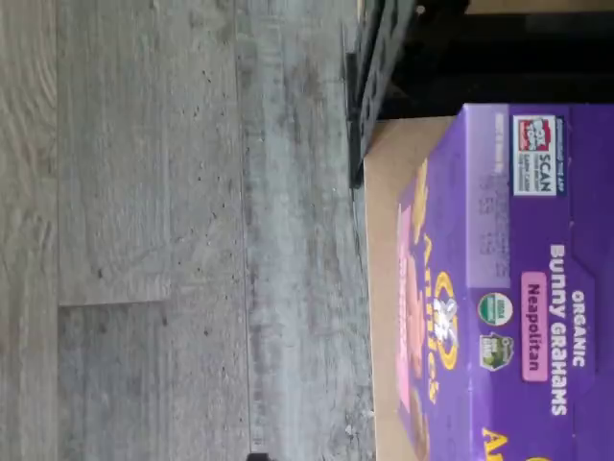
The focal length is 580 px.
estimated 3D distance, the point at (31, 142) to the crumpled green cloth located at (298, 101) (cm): not in frame
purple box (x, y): (498, 289)
